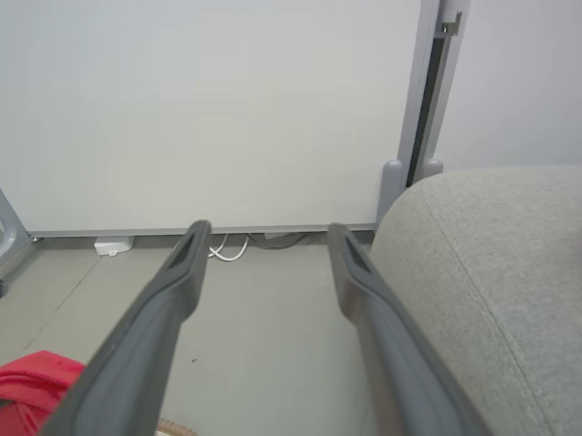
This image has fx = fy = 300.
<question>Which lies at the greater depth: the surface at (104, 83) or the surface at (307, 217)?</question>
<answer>surface at (307, 217)</answer>
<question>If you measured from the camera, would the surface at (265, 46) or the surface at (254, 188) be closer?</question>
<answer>surface at (265, 46)</answer>
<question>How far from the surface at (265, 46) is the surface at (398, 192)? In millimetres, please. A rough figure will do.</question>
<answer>407</answer>
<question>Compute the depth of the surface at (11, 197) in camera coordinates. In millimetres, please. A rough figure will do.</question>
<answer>692</answer>
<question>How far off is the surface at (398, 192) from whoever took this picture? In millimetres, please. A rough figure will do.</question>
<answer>677</answer>
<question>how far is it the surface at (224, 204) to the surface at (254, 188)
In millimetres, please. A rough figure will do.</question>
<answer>88</answer>
